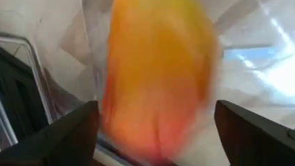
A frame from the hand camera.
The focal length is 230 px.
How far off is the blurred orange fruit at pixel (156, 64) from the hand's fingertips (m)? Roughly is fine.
0.02m.
